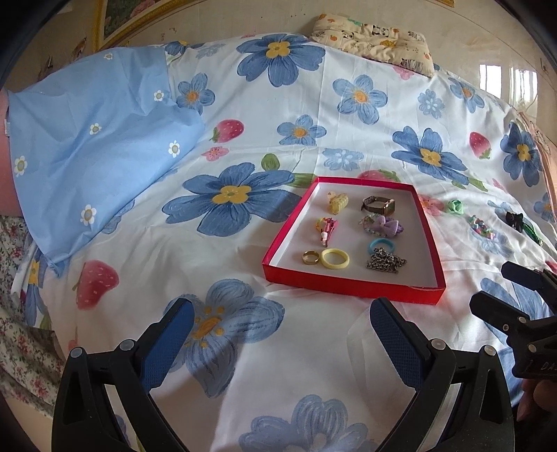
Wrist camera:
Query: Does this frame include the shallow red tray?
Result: yes
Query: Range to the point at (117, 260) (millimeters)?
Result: 338 millimeters from the camera.
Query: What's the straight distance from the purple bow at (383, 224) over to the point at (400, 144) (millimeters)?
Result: Roughly 494 millimeters.
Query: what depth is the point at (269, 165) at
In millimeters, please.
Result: It's about 606 millimeters away.
